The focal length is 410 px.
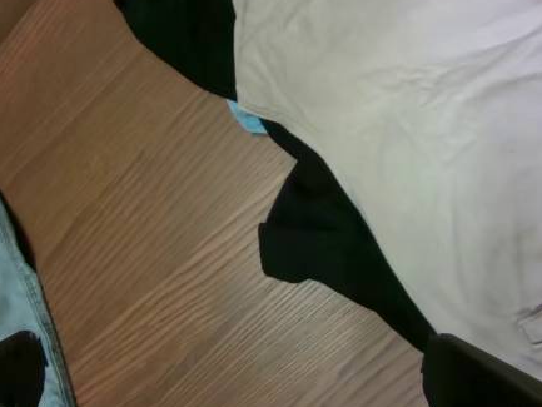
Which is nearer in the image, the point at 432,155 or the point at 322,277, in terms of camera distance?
the point at 432,155

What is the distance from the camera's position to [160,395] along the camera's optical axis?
15.43 inches

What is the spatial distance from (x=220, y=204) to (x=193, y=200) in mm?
30

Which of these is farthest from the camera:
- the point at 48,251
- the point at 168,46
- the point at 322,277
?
the point at 48,251

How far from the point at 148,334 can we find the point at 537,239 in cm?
34.1

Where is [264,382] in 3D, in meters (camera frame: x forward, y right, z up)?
(0.368, -0.006, -0.163)

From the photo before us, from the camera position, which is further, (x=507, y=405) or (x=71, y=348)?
(x=71, y=348)

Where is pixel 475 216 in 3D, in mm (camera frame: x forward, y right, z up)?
(296, 141, -9)

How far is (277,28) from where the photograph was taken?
14.01 inches

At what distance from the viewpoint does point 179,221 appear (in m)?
0.401

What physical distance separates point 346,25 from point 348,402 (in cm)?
31.4

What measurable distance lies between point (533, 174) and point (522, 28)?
0.349 ft

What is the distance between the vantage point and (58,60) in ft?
1.500

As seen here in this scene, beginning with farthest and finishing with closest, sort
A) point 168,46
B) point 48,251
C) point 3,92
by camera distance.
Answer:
point 3,92, point 48,251, point 168,46

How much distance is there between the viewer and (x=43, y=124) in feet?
1.497

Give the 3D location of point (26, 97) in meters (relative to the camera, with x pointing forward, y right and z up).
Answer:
(0.466, -0.297, 0.130)

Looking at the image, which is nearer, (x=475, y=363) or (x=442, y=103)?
(x=475, y=363)

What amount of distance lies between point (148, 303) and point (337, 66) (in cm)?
28.6

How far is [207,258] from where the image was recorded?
1.282 ft

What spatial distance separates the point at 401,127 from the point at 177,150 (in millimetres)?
214

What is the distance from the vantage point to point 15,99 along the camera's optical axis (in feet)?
1.543

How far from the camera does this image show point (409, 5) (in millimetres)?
327

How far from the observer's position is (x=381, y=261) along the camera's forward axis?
1.041 feet
